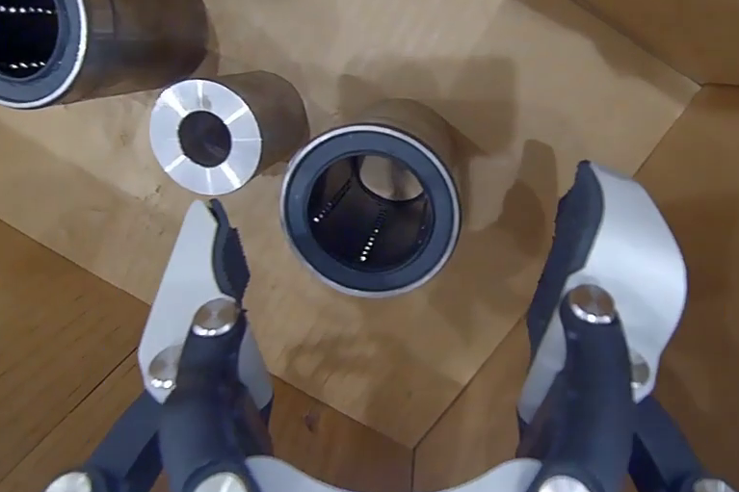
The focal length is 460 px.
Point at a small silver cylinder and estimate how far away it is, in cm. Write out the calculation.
Location: (217, 132)
Endpoints: (222, 77), (235, 190)
Size in pixels = sqrt((235 - 222)^2 + (190 - 77)^2) = 114 px
Physical size: about 3.6 cm
Depth = focal length * physical size / size in pixels = 460 * 3.6 / 114 = 14.5 cm
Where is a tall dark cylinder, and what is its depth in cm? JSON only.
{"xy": [40, 15], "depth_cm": 15.2}
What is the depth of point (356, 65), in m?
0.18
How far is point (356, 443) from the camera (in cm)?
22.3
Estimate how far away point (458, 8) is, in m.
0.17
